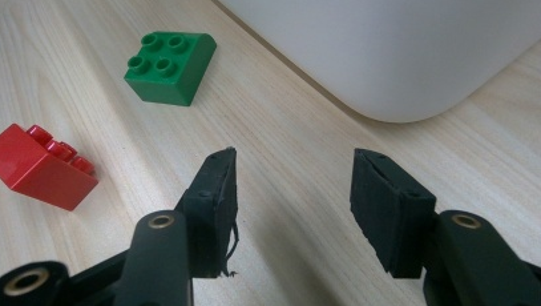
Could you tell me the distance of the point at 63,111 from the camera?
0.17m

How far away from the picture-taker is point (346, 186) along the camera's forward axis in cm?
12.6

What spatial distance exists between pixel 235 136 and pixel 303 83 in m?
0.05

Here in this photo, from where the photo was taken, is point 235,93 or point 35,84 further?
point 35,84

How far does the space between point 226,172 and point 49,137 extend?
109mm

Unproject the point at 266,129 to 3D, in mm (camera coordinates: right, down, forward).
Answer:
(-2, -12, 145)

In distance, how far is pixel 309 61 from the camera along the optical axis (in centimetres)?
13.5

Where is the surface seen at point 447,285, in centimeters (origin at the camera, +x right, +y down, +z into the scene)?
(3.9, 2.9, 6.3)

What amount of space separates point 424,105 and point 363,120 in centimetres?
3.1

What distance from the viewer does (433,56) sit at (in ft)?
0.30

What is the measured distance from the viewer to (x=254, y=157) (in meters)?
0.14

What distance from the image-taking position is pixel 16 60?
20.3 cm

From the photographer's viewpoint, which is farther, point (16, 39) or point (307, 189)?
point (16, 39)

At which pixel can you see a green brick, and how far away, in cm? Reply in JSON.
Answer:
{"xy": [169, 67], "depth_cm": 14.2}

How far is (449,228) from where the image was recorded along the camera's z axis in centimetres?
6.3

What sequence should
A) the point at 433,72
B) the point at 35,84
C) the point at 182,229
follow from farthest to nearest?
1. the point at 35,84
2. the point at 433,72
3. the point at 182,229

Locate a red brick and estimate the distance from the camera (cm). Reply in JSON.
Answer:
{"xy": [41, 166], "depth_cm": 11.8}

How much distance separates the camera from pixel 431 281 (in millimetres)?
68

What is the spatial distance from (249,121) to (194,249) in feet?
0.29
